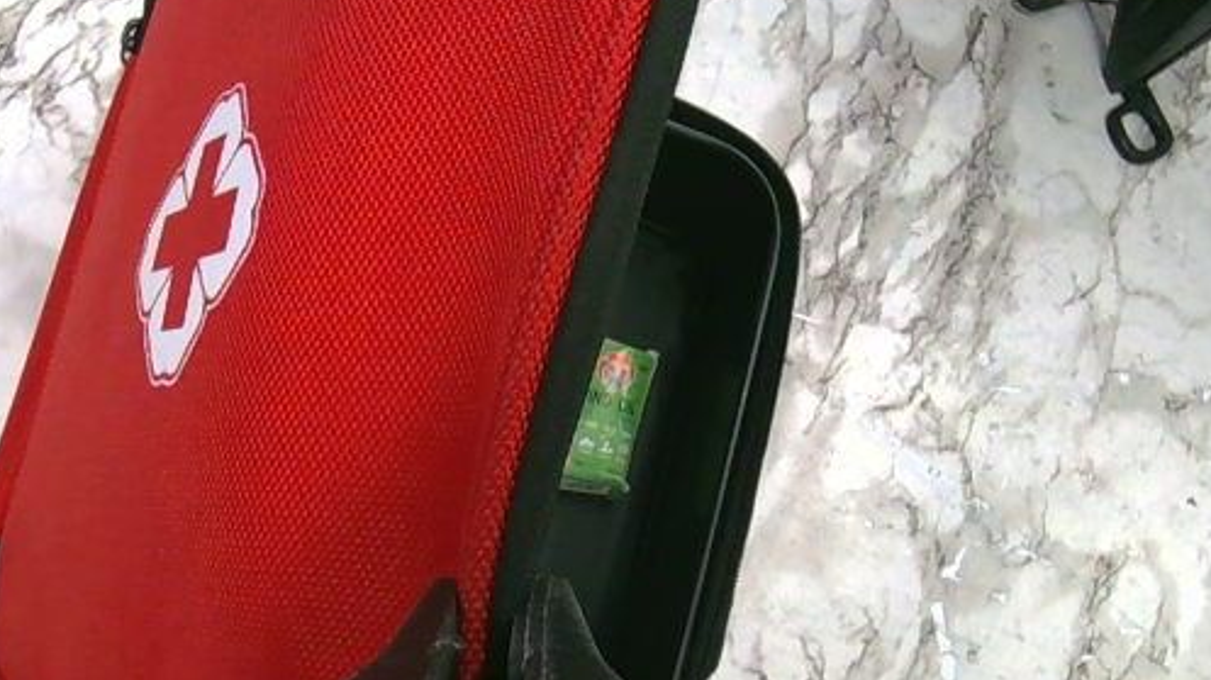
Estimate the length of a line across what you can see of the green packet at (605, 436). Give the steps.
Actual size ≈ 5.8 cm
Endpoints: (592, 494), (626, 346)
Size in the image = √((626 - 592)² + (494 - 346)²) = 152 px
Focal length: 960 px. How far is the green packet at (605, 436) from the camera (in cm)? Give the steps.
Distance from the camera = focal length · actual size / size in the image = 960 · 5.8 / 152 = 36.6 cm
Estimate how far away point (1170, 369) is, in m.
0.456
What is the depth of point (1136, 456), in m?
0.447
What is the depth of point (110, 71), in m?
0.386
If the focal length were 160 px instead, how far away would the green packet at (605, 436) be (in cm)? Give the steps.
Distance from the camera = focal length · actual size / size in the image = 160 · 5.8 / 152 = 6.1 cm
